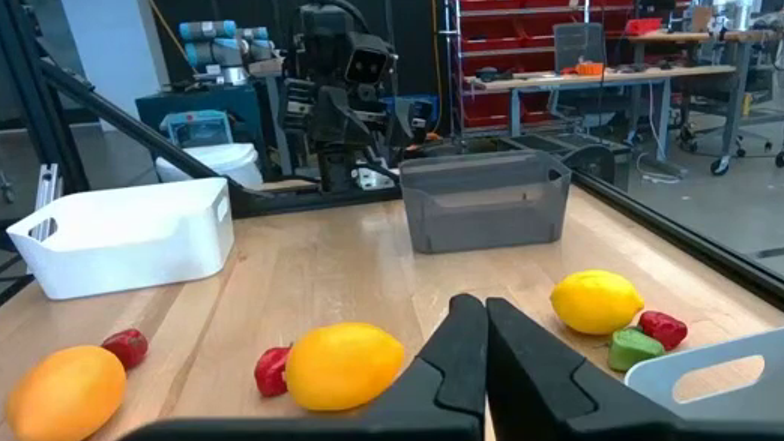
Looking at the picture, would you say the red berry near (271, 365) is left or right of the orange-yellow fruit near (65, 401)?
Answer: right
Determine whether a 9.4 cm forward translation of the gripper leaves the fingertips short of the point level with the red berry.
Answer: Yes.
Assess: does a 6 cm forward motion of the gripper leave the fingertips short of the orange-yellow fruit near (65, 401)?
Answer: Yes.
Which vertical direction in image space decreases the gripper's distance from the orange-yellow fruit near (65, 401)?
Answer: down
